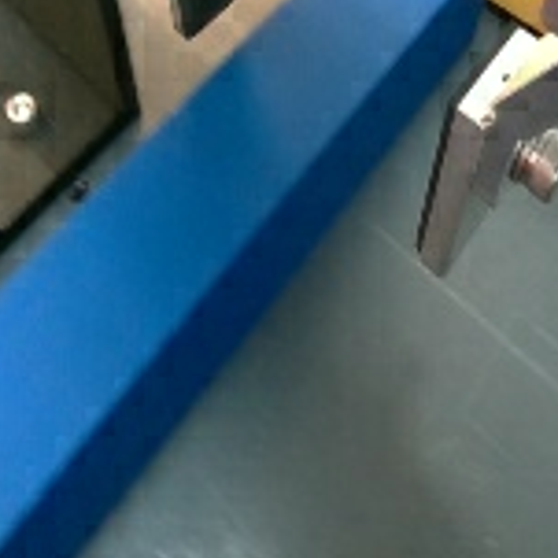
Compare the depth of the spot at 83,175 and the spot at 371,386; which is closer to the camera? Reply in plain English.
In the comparison between the spot at 83,175 and the spot at 371,386, the closer to the camera is the spot at 371,386.

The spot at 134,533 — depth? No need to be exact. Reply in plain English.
The z-distance from the camera to the spot at 134,533 is 150 millimeters.

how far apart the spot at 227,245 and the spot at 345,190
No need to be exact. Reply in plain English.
A straight line from the spot at 227,245 to the spot at 345,190 would be 54 millimeters long.

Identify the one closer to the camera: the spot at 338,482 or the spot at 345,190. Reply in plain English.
Of the spot at 338,482 and the spot at 345,190, the one in front from the camera's view is the spot at 338,482.

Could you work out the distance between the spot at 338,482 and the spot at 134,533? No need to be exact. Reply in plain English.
The distance of the spot at 338,482 from the spot at 134,533 is about 53 millimeters.

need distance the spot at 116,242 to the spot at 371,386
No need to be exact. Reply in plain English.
The segment joining the spot at 116,242 and the spot at 371,386 has a length of 76 millimeters.

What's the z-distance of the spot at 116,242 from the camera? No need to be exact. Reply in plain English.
The spot at 116,242 is at a depth of 141 millimeters.

